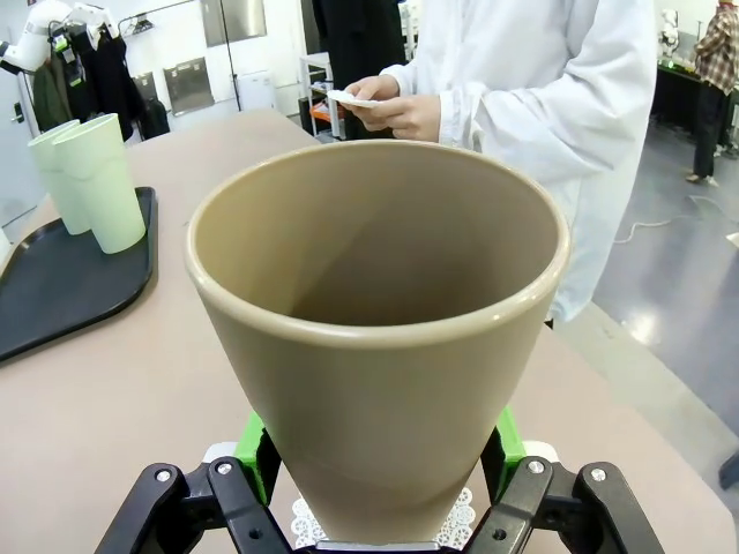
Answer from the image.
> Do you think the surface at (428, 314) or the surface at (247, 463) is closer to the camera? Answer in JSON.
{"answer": "surface at (247, 463)"}
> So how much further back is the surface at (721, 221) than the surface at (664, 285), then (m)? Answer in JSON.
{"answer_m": 0.42}
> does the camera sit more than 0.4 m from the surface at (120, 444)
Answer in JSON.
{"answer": false}
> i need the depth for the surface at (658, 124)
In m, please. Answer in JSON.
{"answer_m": 3.50}
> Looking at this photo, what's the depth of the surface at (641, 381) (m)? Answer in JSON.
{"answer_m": 1.27}
